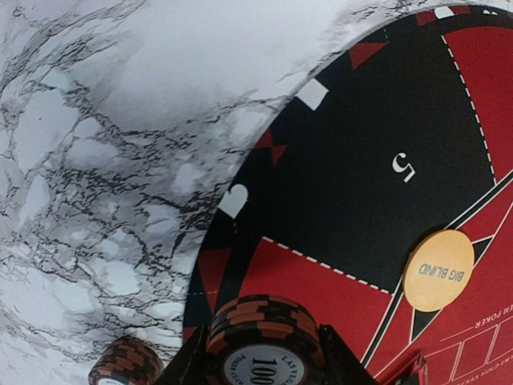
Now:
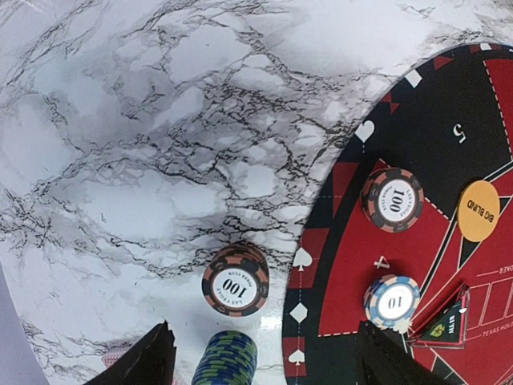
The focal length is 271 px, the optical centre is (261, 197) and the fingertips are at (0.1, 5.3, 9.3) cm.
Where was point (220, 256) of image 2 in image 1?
[96, 363]
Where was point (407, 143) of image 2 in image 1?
[308, 205]
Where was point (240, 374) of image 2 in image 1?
out of view
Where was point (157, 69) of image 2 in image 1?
[8, 158]
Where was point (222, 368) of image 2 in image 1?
out of view
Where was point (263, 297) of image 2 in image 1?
out of view
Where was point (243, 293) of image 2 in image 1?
out of view
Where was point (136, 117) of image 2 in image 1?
[6, 214]
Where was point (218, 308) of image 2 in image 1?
out of view
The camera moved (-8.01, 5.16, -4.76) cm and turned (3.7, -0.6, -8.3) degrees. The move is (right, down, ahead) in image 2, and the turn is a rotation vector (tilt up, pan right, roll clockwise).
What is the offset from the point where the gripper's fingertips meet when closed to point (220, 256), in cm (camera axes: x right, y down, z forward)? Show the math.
Match in image 1: (96, 363)
Lens distortion: too large to triangulate
Depth ≈ 15.6 cm
Right of the camera = (x - centre x) · depth / focal length = (220 - 261) · 15.6 / 271 = -2.4 cm
Down from the camera = (y - centre y) · depth / focal length = (256 - 197) · 15.6 / 271 = 3.4 cm
Offset = (right, down, depth) - fingertips = (-2.4, 3.4, 15.6) - (0.1, 5.3, 9.3) = (-2.5, -1.9, 6.3) cm
Between the fingers? no
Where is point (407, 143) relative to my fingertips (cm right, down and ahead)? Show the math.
Match in image 1: (308, 205)
Lens distortion: too large to triangulate
Depth ≈ 16.6 cm
Right of the camera ≈ 10.1 cm
Down from the camera ≈ -3.7 cm
Offset = (right, down, depth) - fingertips = (10.1, -3.7, 16.6) - (0.1, 5.3, 9.3) = (10.0, -9.0, 7.3) cm
Between the fingers? no
